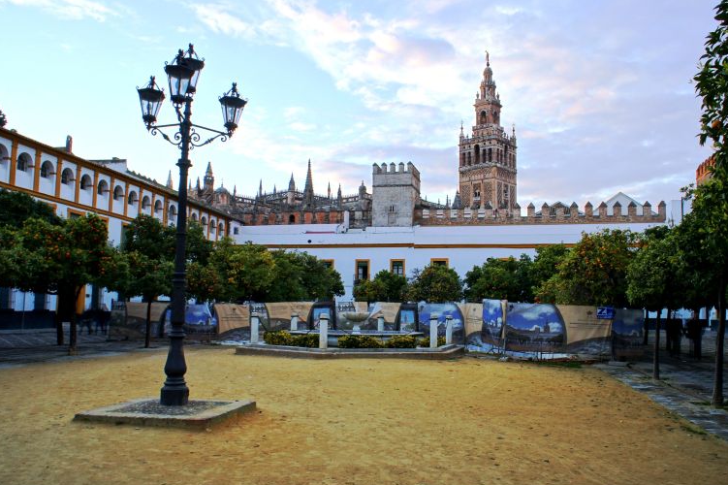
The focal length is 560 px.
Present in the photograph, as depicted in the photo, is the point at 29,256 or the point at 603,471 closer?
the point at 603,471

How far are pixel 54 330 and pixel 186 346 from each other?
1163 cm

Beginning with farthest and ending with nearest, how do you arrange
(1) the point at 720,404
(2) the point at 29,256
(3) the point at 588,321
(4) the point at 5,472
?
(3) the point at 588,321, (2) the point at 29,256, (1) the point at 720,404, (4) the point at 5,472

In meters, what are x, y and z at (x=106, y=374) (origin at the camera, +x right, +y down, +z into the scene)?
(-5.78, 2.99, 12.91)

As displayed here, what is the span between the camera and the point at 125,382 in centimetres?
1160

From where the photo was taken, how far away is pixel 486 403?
31.2ft

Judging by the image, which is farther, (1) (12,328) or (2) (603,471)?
(1) (12,328)

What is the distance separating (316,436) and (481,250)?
39.2 meters

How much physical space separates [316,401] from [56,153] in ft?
89.5

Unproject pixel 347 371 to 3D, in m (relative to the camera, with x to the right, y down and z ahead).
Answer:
(-0.39, 3.17, 13.76)

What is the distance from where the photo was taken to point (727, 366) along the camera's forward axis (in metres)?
16.9

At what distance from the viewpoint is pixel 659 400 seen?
10.3 meters

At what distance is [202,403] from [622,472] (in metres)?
5.66

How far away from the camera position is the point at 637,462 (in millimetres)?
5841

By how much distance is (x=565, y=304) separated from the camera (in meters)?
20.2

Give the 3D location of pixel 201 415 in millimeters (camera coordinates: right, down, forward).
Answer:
(-2044, 2189, 7146)

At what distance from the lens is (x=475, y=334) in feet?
67.9

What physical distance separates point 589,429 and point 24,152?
29.9 metres

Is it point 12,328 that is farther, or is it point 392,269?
point 392,269

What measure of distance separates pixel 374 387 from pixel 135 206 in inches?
1227

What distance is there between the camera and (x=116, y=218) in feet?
117

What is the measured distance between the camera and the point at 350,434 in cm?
692

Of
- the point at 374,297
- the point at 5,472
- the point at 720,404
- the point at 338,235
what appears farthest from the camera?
the point at 338,235
